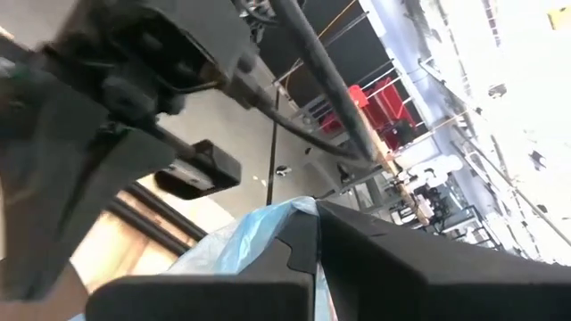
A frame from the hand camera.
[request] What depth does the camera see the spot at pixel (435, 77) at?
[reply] 16.1 ft.
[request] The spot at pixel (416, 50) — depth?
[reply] 15.3 ft.
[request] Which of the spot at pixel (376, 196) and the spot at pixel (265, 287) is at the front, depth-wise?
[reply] The spot at pixel (265, 287).
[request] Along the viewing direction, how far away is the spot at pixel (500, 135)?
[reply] 16.1 ft.
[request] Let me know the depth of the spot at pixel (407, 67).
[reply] 15.8 ft.
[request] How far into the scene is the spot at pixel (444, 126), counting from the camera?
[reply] 17.1 ft.
